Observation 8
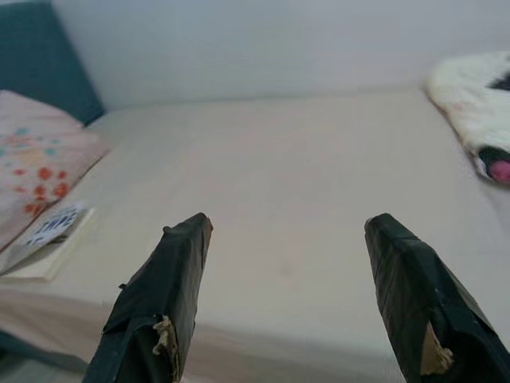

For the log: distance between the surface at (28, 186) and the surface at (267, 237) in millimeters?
649 millimetres

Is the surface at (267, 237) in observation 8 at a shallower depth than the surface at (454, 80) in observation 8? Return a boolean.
true

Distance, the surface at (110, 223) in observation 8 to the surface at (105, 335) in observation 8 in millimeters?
718 millimetres

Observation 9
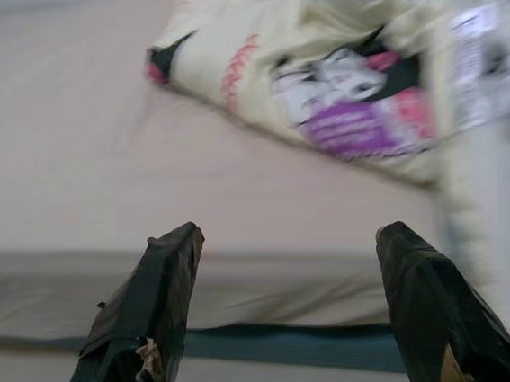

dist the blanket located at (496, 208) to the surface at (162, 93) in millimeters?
550 millimetres

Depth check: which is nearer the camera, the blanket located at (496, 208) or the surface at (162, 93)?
the blanket located at (496, 208)

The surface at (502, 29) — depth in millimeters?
389 millimetres

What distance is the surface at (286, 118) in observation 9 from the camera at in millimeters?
497 millimetres

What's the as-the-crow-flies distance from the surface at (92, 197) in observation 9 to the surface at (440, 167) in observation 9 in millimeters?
450 millimetres

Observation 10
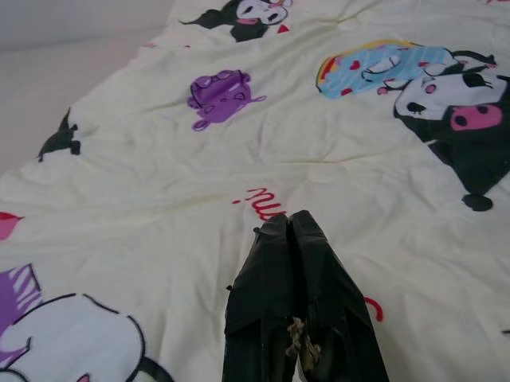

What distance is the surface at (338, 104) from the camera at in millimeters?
352 millimetres

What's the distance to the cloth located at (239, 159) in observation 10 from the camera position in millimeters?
331 millimetres

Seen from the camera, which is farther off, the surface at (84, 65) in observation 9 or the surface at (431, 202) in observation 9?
the surface at (84, 65) in observation 9

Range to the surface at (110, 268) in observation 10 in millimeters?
239 millimetres

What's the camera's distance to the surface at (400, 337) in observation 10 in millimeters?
164 millimetres

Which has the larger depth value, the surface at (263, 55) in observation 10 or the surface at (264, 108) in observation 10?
the surface at (263, 55) in observation 10

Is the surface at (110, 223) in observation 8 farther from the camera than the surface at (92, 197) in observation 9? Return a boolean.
true

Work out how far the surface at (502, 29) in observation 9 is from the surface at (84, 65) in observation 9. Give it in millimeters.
774 millimetres

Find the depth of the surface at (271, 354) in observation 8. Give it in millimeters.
422 millimetres

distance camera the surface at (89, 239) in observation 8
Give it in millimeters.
687 millimetres

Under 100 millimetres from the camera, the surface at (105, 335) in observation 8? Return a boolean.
true

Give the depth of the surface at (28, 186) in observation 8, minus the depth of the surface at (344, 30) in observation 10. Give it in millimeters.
339 millimetres

